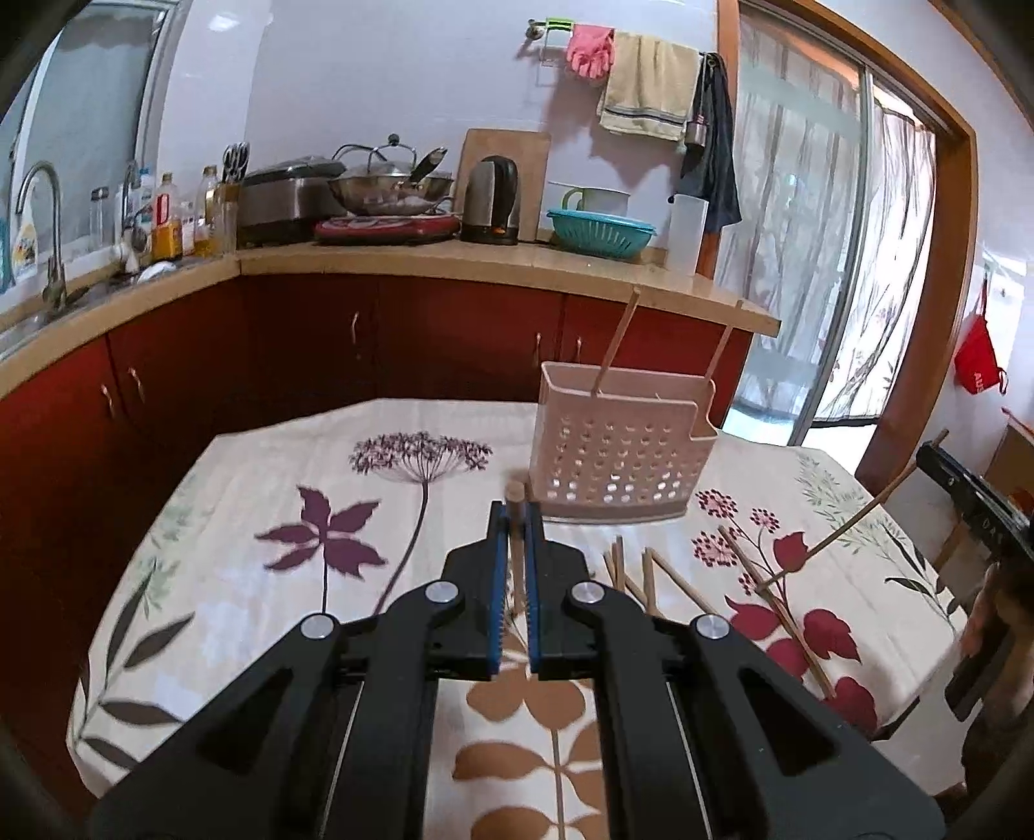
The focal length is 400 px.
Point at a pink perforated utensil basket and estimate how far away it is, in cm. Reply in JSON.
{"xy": [626, 453], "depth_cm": 35.3}
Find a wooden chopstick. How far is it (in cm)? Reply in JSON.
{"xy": [777, 605], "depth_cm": 29.7}
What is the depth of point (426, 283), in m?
0.684
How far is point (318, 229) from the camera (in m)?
0.764
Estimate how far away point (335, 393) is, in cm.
81.6
